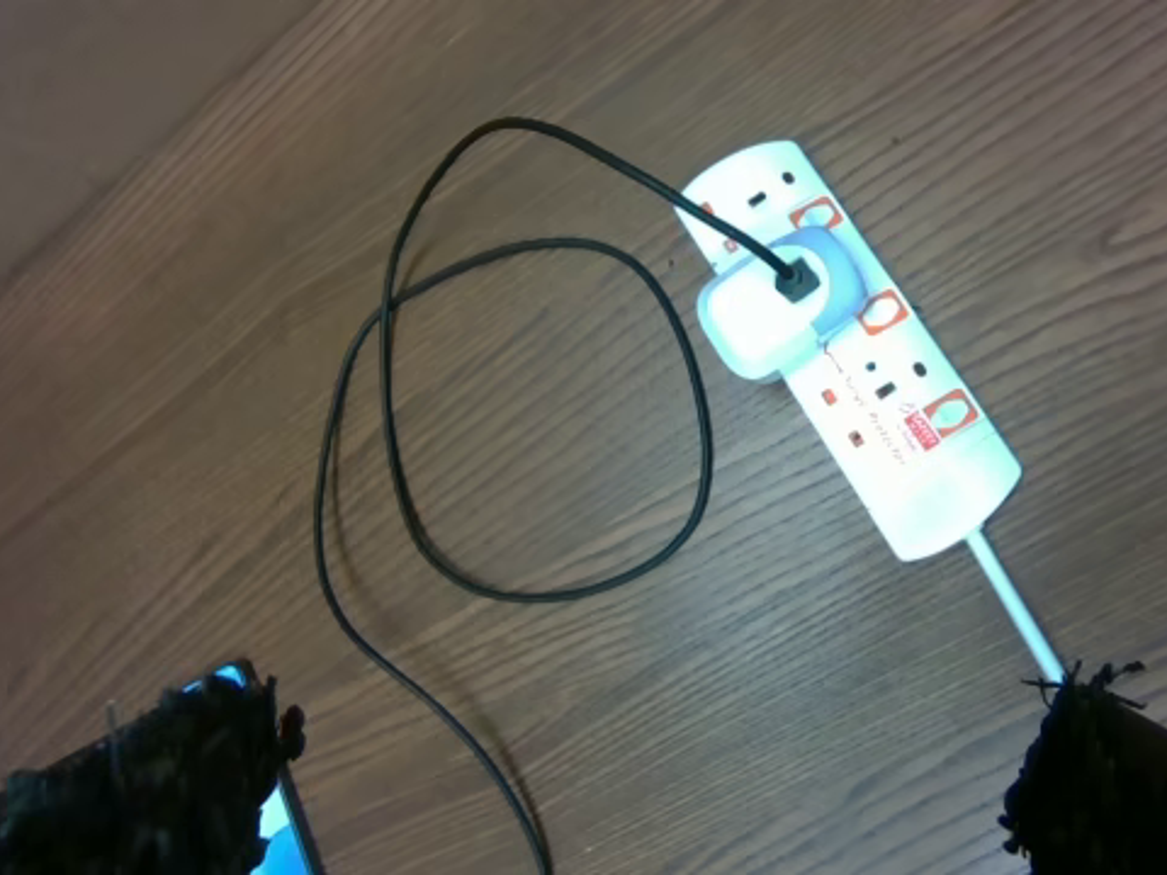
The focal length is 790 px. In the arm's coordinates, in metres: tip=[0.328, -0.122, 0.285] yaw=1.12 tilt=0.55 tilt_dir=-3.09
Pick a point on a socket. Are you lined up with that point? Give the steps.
Socket: at (912, 424)
Going straight down, the gripper lands at: (836, 535)
Gap right in the picture ≈ 0.035 m
Gap up in the picture ≈ 0.051 m
Picture right, in the arm's axes = (cos(yaw), sin(yaw)) = (cos(1.12), sin(1.12)) = (0.436, 0.900)
Picture up, in the arm's axes = (-sin(yaw), cos(yaw)) = (-0.900, 0.436)
Move = gap right × picture right + gap up × picture up = 0.035 × (0.436, 0.900) + 0.051 × (-0.900, 0.436) = (-0.031, 0.054) m
Target = tip + move = (0.328, -0.122) + (-0.031, 0.054) = (0.297, -0.068) m
Distance to move = √((-0.031)² + 0.054²) = 0.062 m
Lined up (within 0.02 m)? 0.062 ≥ 0.02, so no
